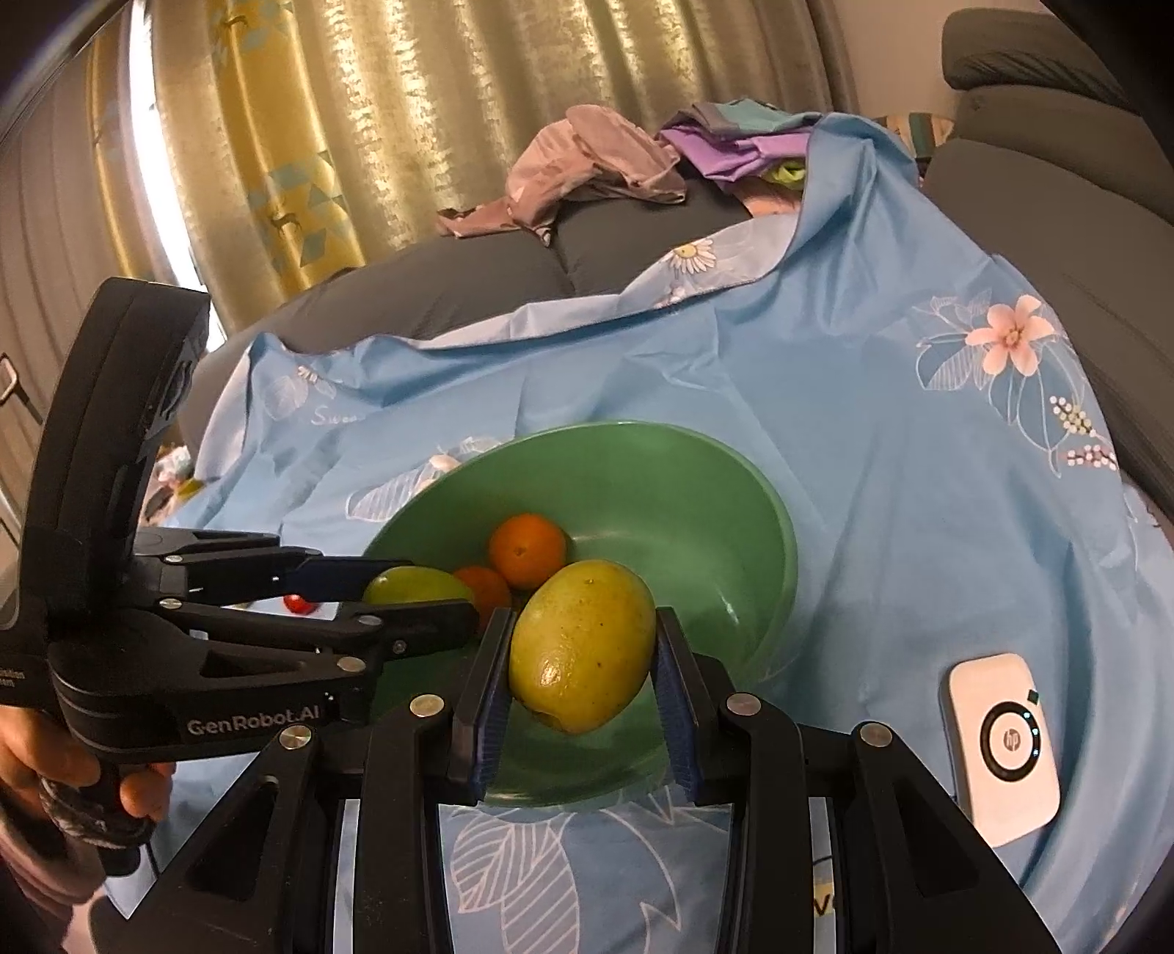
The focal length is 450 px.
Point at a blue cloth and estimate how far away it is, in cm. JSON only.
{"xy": [960, 525], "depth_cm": 22.8}
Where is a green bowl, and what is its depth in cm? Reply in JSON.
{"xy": [662, 501], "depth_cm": 25.1}
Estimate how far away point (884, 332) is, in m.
0.407
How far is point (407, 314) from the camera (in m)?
0.559
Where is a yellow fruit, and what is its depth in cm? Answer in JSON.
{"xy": [585, 634], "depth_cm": 9.4}
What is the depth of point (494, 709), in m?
0.082
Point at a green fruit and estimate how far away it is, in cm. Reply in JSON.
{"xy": [401, 584], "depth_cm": 15.9}
